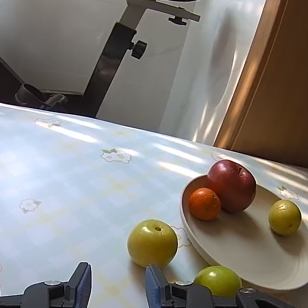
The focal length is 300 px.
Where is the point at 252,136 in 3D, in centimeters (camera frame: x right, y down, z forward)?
(20.7, -4.1, 60.5)

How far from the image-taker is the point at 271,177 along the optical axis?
52.5 centimetres

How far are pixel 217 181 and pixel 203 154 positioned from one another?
16.0cm

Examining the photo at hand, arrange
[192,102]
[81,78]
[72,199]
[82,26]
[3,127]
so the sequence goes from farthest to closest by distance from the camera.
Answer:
[81,78] > [82,26] > [192,102] > [3,127] > [72,199]

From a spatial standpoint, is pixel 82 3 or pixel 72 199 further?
pixel 82 3

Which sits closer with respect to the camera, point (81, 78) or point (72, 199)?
point (72, 199)

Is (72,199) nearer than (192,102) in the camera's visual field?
Yes

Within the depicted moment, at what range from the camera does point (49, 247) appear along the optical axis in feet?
0.852

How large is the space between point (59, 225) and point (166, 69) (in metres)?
0.939

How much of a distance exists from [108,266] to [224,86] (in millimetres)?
558

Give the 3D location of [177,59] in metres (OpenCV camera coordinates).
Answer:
(0.097, -0.367, 1.109)

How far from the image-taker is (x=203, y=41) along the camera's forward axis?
2.904ft

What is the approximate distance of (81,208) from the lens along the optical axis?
319mm

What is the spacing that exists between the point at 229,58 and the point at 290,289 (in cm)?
56.5

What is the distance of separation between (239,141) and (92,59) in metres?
0.698

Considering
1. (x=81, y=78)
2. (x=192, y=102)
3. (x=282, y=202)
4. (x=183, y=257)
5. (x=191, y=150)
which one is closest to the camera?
(x=183, y=257)

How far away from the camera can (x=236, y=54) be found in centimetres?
65.3

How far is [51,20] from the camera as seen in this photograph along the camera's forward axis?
972mm

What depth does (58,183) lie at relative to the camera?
1.130ft

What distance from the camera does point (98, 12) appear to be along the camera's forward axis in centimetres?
98.5

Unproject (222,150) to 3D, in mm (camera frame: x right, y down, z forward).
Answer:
(131, -8, 563)

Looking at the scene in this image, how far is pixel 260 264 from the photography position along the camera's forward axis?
0.317 metres

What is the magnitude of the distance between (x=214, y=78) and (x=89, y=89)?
0.354m
